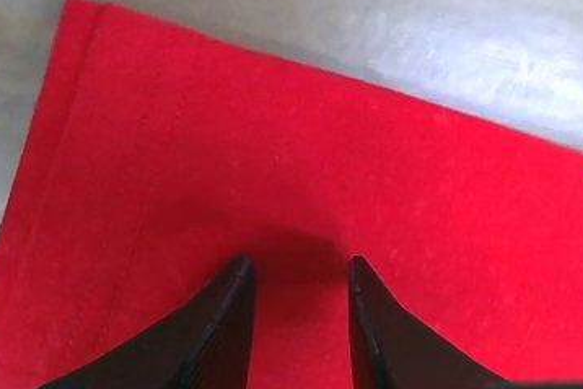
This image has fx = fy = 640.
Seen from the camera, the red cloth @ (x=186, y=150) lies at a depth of 14.1 cm.
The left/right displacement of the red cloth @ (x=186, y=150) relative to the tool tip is 2.4 cm to the left.
